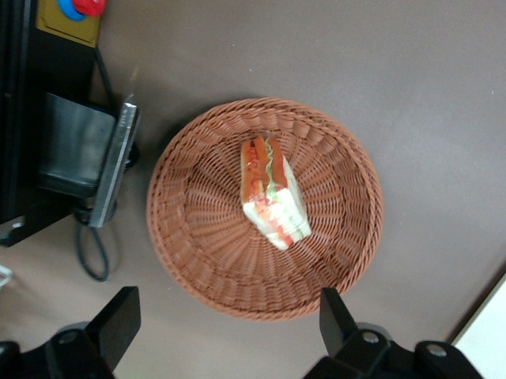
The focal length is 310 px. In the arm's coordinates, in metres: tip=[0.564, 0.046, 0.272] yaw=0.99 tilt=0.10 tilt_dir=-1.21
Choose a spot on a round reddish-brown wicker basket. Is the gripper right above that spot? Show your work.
Round reddish-brown wicker basket: pixel (215, 253)
Where the gripper would land: (250, 210)
Error right in the image ≈ -0.061 m
Error up in the image ≈ -0.104 m
Image right, in the arm's axes = (cos(yaw), sin(yaw)) = (cos(0.99), sin(0.99)) = (0.549, 0.836)
Image up, in the arm's axes = (-sin(yaw), cos(yaw)) = (-0.836, 0.549)
Move = error right × image right + error up × image up = -0.061 × (0.549, 0.836) + (-0.104) × (-0.836, 0.549) = (0.053, -0.108) m
Goal = tip + move = (0.564, 0.046) + (0.053, -0.108) = (0.617, -0.062) m
Length of the move = √(0.053² + (-0.108)²) = 0.120 m
Lined up (within 0.02 m)? 0.120 ≥ 0.02, so no
